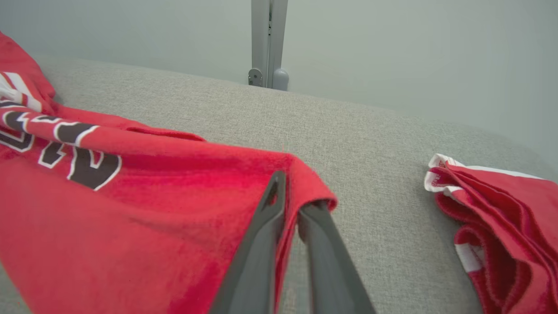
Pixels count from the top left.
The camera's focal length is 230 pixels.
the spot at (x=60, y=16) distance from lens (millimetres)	475
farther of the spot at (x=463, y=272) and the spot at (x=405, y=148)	spot at (x=405, y=148)
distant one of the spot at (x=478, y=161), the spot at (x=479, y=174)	spot at (x=478, y=161)
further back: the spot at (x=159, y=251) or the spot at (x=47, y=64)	spot at (x=47, y=64)
